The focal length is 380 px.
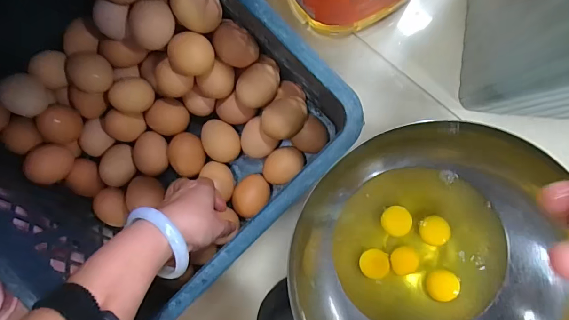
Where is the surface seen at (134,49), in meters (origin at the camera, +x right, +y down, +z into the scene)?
(-0.173, -0.127, 0.433)

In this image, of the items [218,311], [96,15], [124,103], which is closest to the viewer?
[96,15]

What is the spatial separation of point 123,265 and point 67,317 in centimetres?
4.4

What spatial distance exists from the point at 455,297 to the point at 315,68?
31.4 centimetres

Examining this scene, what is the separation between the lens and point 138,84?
16.88 inches

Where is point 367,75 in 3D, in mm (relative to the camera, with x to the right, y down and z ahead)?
(103, -106, 470)

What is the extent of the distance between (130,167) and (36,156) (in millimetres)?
100

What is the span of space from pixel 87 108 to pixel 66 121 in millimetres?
27

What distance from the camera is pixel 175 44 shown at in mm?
382

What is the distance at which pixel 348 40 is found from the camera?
1.582 ft

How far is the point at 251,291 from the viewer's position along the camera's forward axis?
48.4 centimetres

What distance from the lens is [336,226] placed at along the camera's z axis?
0.45 metres

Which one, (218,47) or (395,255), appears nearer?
(218,47)

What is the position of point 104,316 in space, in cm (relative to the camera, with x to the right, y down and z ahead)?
(-11.6, 10.1, 24.4)

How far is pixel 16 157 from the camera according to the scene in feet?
1.47

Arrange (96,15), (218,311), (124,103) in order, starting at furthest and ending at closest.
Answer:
(218,311), (124,103), (96,15)

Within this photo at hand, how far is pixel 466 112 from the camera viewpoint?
458 mm

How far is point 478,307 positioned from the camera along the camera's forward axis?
0.42 meters

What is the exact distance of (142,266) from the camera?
10.74 inches

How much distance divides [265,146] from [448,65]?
245 mm

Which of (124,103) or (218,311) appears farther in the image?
(218,311)

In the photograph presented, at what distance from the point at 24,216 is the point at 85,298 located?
205 mm

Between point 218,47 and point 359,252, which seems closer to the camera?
point 218,47
